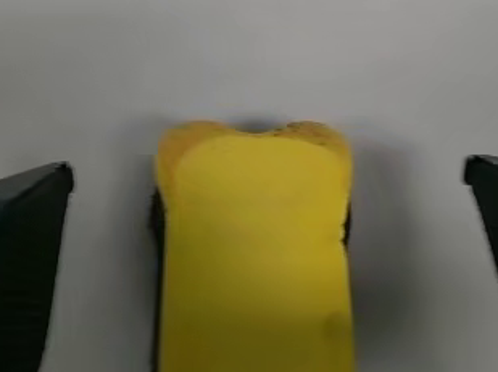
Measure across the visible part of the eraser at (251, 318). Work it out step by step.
True span ≈ 3.2 cm
Edges: (157, 318), (352, 318)
Span in the image = 352 - 157 = 195 px
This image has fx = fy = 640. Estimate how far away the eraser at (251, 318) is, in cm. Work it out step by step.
Depth = focal length × true span / span in the image = 640 × 3.2 / 195 = 10.5 cm
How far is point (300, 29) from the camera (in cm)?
14.3
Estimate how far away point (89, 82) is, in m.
0.137
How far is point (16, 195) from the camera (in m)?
0.081
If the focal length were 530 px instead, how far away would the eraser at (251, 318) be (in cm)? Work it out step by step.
Depth = focal length × true span / span in the image = 530 × 3.2 / 195 = 8.7 cm
